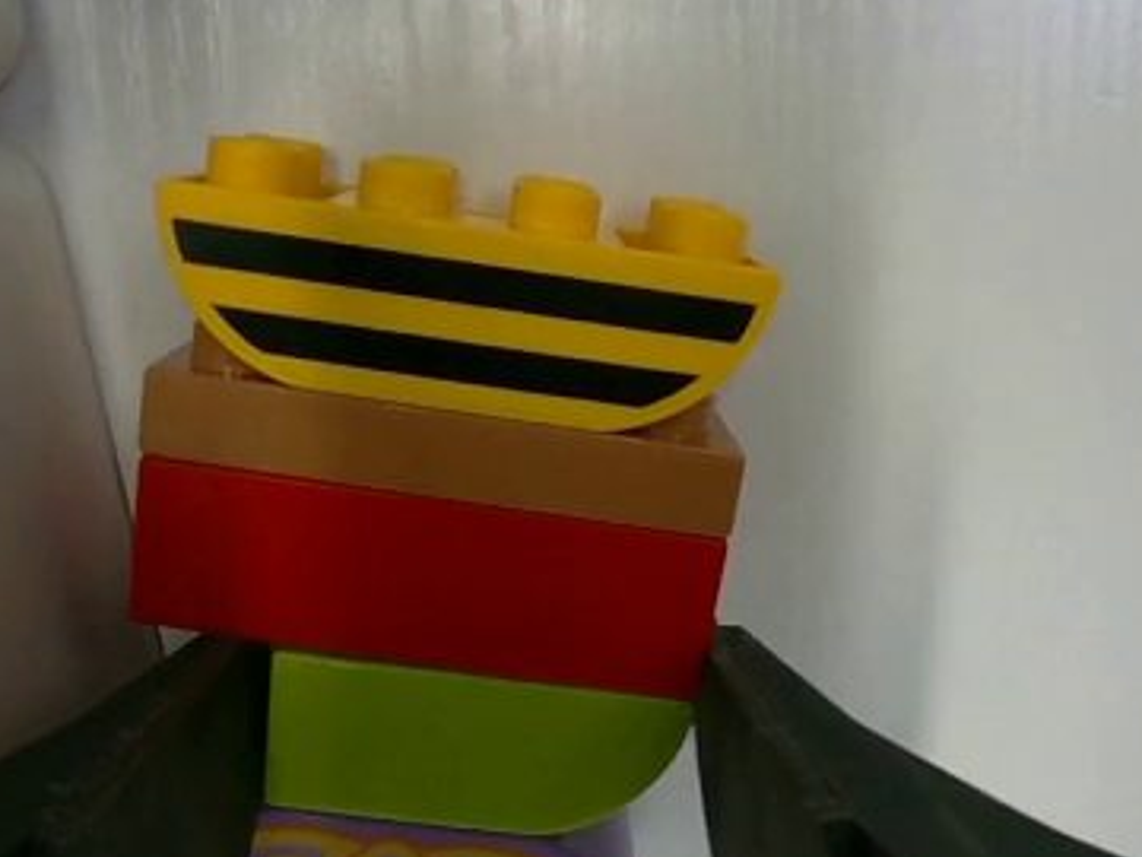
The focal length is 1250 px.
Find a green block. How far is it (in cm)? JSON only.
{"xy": [372, 737], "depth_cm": 13.7}
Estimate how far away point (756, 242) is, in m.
0.152
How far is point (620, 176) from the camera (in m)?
0.150
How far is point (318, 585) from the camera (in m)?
0.131
